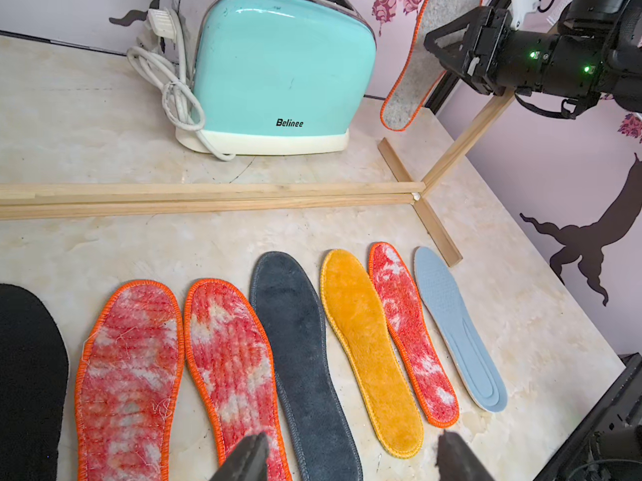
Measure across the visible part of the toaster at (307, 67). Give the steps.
Actual size ≈ 24.5 cm
Edges: (187, 67), (373, 67)
Size in the image = 373 − 187 = 186 px
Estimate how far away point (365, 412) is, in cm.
35.6
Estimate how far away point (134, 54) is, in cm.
37.7
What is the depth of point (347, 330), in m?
0.391
